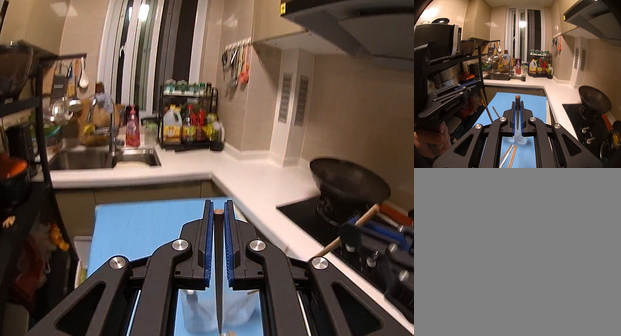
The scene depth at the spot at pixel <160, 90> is 132.5 cm.
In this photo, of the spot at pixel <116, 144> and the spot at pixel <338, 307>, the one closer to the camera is the spot at pixel <338, 307>.
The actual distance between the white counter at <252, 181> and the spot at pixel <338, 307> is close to 91.8 cm.
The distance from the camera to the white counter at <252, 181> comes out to 94.2 cm.
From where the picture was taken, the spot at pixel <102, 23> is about 100.3 cm away.
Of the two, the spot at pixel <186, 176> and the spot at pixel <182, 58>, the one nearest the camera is the spot at pixel <186, 176>.
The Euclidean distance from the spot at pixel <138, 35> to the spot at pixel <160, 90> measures 48.6 cm.
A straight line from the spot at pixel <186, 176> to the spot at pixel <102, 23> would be 122.8 cm long.
